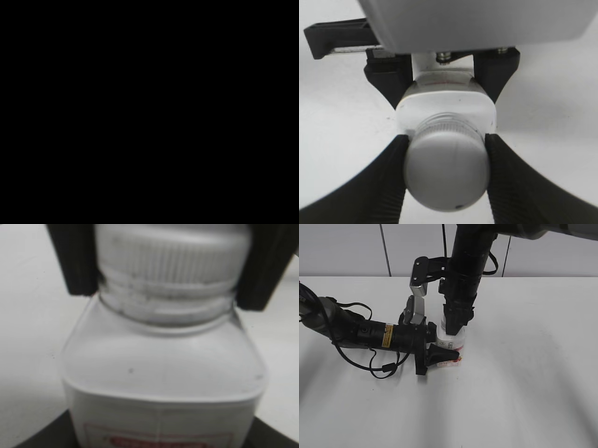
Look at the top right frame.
am i right that the surface at x=345, y=49 is further from camera than the cap @ x=448, y=173 yes
distance camera the surface at x=520, y=69
Round it. 22 cm
Could you check if the surface at x=586, y=52 is closer to the camera than 50 cm? yes
From the camera, how far is the surface at x=317, y=62? Round it. 22 cm
From the camera, how far is the surface at x=540, y=147? Round it. 24 cm
